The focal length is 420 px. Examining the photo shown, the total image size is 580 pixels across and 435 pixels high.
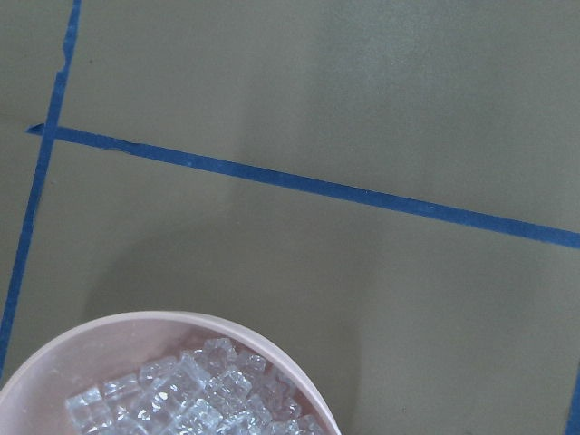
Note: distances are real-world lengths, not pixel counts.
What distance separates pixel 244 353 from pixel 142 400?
0.067 meters

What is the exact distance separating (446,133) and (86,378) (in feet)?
0.933

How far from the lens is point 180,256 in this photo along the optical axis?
303mm

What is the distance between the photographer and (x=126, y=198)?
1.015 feet

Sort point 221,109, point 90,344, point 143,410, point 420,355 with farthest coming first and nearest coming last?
point 221,109 → point 420,355 → point 143,410 → point 90,344

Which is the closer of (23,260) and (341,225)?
(341,225)

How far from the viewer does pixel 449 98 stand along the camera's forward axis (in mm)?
284

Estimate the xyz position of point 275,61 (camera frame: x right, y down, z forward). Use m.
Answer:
(-0.011, -0.111, 0.299)

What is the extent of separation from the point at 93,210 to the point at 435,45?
0.272m

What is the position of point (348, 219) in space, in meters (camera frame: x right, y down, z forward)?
(0.040, 0.002, 0.290)

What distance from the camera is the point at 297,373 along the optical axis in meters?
0.204

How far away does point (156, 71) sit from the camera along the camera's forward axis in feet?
1.014

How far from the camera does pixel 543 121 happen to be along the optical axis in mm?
277

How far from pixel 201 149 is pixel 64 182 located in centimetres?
10.9

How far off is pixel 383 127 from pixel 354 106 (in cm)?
2.5

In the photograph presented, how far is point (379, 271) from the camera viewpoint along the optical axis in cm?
28.7

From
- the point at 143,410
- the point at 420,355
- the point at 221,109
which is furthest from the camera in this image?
the point at 221,109

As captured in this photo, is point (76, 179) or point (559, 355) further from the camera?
point (76, 179)

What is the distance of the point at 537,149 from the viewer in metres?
0.277

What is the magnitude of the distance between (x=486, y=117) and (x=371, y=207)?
0.320ft

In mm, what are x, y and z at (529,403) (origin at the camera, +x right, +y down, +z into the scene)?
(156, 123, 273)

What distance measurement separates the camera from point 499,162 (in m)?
0.279

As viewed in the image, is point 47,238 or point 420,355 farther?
point 47,238
